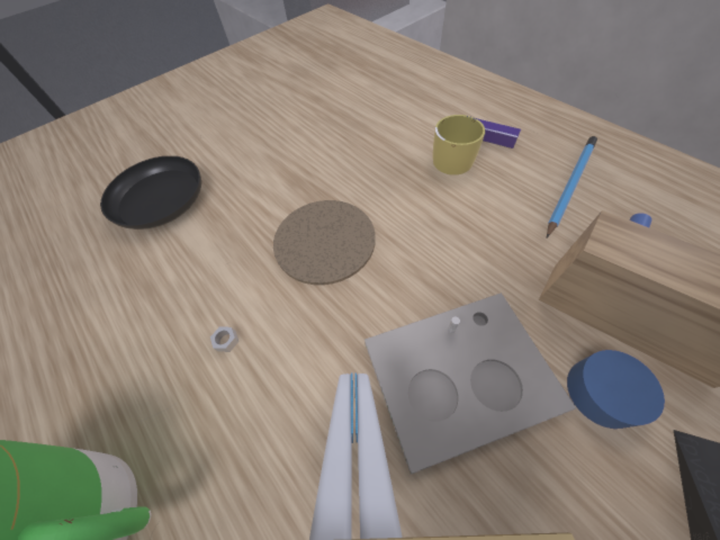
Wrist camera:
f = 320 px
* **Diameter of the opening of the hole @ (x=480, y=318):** 0.4 inches
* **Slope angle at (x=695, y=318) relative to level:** 90 deg
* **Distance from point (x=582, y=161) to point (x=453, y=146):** 5.0 inches
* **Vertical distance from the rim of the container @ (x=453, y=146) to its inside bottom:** 1.3 inches
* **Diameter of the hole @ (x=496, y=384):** 1.3 inches
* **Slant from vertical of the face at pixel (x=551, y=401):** 90 deg
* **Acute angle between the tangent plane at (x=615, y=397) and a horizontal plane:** 0 deg
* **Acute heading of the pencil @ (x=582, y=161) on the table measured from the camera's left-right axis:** 56 deg
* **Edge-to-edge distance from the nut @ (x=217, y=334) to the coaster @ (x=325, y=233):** 2.3 inches
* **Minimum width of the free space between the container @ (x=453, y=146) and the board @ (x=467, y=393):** 5.3 inches
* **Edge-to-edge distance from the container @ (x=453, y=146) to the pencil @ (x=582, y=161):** 3.3 inches
